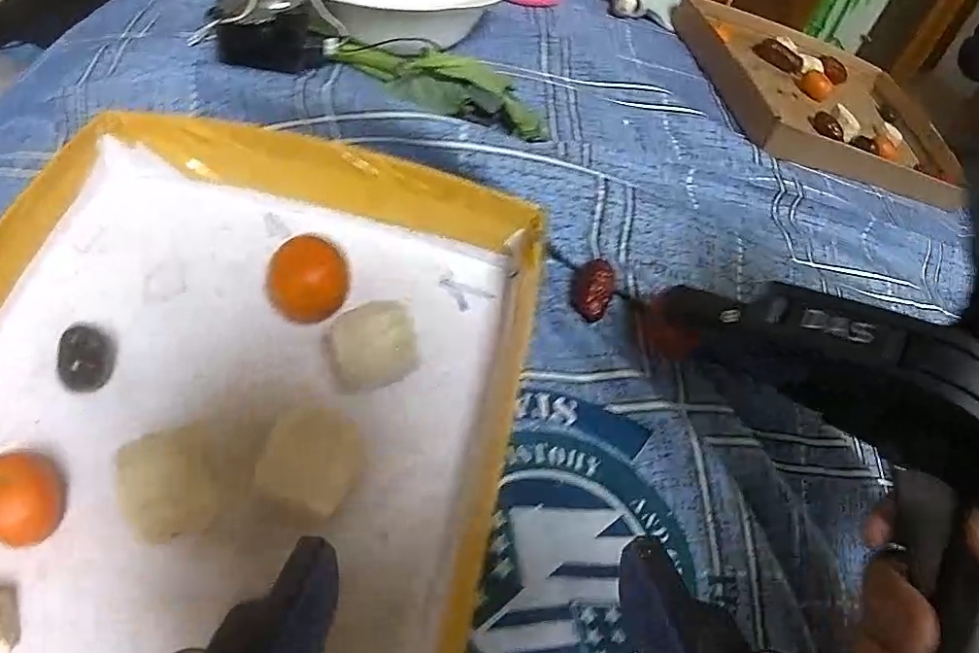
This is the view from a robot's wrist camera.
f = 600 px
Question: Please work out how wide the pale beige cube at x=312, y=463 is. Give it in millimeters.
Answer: 32mm.

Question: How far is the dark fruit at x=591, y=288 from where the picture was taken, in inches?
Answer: 10.3in.

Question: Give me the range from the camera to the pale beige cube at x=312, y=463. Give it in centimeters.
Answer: 18.4cm.

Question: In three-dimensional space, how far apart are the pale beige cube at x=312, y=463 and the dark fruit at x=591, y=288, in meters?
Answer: 0.147m.

